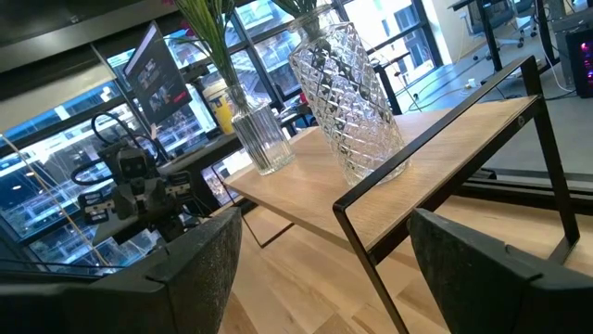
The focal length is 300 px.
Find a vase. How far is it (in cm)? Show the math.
Pixel: (330, 64)
Endpoints: (311, 108), (376, 77)
Span in the image = √((376 - 311)² + (108 - 77)²) = 72 px
Real span ≈ 5.6 cm
Depth = focal length × real span / span in the image = 300 × 5.6 / 72 = 23.3 cm
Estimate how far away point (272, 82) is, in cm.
374.0
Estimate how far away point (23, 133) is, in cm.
289.0
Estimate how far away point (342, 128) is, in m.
0.236
